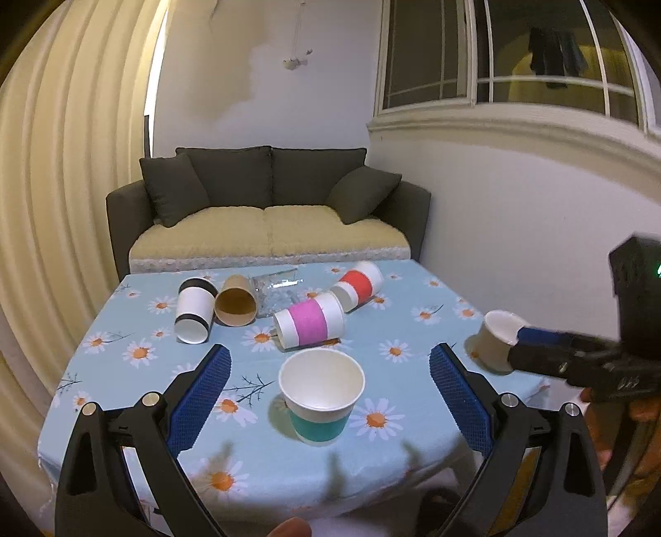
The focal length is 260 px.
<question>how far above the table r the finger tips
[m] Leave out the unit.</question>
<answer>0.172</answer>
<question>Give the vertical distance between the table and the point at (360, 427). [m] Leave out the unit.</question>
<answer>0.000</answer>
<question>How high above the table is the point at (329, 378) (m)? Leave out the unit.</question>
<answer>0.077</answer>
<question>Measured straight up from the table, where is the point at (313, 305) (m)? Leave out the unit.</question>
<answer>0.063</answer>
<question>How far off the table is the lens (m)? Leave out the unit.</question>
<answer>0.260</answer>
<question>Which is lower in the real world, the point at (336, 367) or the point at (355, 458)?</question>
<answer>point at (355, 458)</answer>
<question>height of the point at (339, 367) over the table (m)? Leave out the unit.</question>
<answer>0.082</answer>
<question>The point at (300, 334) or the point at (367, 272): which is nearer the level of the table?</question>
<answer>point at (300, 334)</answer>
